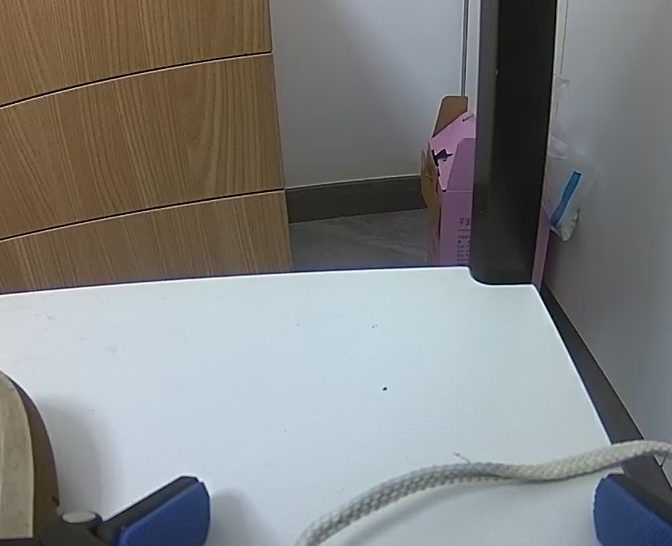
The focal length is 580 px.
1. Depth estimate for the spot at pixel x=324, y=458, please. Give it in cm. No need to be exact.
Maybe 17 centimetres.
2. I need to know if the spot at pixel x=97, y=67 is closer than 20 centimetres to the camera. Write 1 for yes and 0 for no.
0
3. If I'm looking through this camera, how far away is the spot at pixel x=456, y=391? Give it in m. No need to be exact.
About 0.19 metres.
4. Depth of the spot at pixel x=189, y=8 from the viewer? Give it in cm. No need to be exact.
It's about 49 centimetres away.
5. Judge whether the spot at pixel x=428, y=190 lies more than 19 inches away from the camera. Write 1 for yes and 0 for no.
1
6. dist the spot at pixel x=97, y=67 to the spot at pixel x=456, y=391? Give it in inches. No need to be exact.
Straight line: 19 inches.
